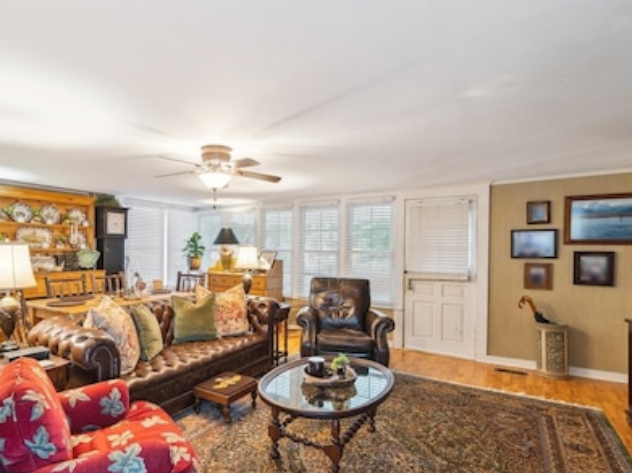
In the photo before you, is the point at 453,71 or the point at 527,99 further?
the point at 527,99

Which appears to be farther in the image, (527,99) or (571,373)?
(571,373)

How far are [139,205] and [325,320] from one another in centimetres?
391

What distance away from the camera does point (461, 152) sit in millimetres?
3697

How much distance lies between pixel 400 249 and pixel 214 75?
4304 millimetres

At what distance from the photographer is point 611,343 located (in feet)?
15.7

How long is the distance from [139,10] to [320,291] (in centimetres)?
374

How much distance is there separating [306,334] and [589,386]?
9.37 ft

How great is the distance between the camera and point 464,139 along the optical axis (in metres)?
3.28

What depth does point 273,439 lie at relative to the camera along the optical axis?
237cm

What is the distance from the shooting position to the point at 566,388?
437 centimetres

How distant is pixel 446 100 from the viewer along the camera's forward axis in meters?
2.41

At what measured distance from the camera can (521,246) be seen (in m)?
5.10

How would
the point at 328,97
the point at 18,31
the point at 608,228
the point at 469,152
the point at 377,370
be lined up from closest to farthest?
1. the point at 18,31
2. the point at 328,97
3. the point at 377,370
4. the point at 469,152
5. the point at 608,228

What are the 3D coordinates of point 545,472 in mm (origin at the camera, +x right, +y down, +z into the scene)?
(1328, 1440, 2633)

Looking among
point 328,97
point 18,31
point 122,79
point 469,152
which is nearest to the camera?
point 18,31

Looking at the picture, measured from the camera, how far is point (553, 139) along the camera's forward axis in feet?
11.3

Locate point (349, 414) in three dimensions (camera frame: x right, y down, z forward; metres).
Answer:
(0.16, 1.03, 2.26)

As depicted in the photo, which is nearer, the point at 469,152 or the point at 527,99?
the point at 527,99

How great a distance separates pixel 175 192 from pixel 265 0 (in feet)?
15.8

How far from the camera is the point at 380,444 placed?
2721mm

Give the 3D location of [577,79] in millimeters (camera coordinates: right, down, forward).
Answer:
(1250, -779, 2263)

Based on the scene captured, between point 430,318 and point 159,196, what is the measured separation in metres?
4.50
